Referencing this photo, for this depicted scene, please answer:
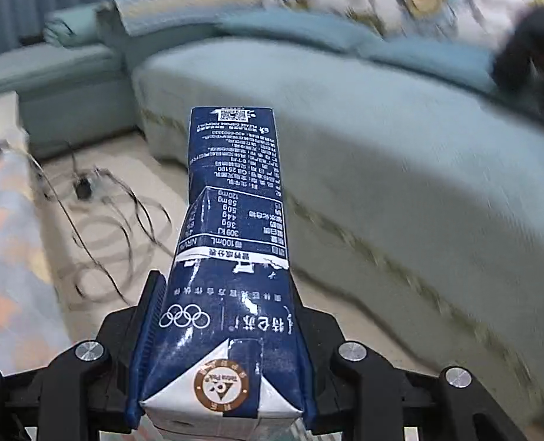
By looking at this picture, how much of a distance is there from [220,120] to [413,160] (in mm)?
486

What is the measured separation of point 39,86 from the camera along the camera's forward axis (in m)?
1.130

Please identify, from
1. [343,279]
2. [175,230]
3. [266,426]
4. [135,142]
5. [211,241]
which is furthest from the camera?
[135,142]

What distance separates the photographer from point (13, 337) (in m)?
0.254

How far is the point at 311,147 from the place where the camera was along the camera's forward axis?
698 millimetres

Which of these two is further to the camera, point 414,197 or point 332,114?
point 332,114

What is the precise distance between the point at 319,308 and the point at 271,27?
3.039ft

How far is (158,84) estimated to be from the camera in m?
1.115

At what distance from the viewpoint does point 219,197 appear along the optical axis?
0.354ft

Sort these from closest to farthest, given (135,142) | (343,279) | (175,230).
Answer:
1. (343,279)
2. (175,230)
3. (135,142)

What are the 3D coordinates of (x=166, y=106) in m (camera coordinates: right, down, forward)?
(-0.344, -0.378, 1.127)

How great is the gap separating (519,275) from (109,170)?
4.443ft

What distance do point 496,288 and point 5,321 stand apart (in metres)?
0.645

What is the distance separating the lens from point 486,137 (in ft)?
1.840

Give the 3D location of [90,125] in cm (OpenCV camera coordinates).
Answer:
(-77.0, -40.5, 137.9)

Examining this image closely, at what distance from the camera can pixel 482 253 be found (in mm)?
492

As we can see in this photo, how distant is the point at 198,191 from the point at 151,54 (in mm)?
1349

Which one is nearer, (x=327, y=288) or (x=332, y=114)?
(x=332, y=114)

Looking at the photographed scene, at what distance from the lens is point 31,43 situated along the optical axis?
1.608 metres

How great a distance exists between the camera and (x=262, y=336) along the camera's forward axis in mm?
82

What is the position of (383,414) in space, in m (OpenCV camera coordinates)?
(0.022, 0.037, 0.060)

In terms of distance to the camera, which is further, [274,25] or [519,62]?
[274,25]

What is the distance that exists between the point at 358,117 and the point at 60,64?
1215mm
